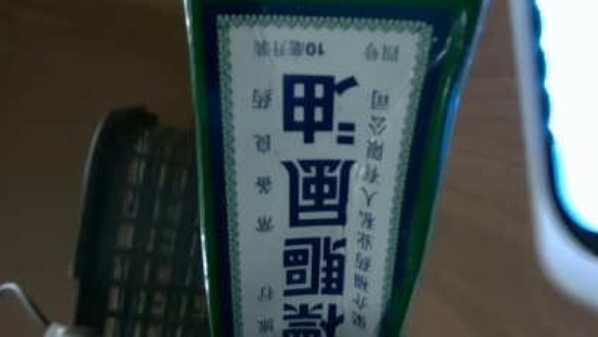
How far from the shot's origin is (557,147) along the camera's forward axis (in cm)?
20.8

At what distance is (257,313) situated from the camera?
6.8 cm

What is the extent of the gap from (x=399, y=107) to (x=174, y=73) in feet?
2.774

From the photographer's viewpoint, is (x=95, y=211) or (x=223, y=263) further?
(x=95, y=211)

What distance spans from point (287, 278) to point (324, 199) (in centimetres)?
1.3

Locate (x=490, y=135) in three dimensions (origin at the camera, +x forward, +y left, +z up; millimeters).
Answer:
(262, -105, 18)

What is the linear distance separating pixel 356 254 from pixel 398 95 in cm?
2.2

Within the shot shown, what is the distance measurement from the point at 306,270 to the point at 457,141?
0.839 feet

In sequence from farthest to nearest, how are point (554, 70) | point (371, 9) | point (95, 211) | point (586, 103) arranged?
point (95, 211)
point (554, 70)
point (586, 103)
point (371, 9)

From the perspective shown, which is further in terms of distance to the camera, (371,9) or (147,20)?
(147,20)

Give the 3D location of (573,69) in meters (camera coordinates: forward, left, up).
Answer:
(0.204, -0.118, 0.043)

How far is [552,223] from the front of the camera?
0.670 ft

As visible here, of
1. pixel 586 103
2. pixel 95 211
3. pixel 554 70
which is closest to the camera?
pixel 586 103

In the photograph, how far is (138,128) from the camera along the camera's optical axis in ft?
1.700

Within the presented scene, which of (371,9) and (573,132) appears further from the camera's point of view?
(573,132)

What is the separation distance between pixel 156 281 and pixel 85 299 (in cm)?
7.4

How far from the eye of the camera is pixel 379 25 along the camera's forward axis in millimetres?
55

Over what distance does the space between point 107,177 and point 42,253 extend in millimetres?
504

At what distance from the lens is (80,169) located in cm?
86.8

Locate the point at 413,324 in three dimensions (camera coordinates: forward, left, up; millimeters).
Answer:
(321, -76, -103)

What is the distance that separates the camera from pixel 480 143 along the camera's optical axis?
0.272 metres

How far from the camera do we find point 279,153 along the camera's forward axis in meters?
0.061

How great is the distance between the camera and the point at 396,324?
70mm
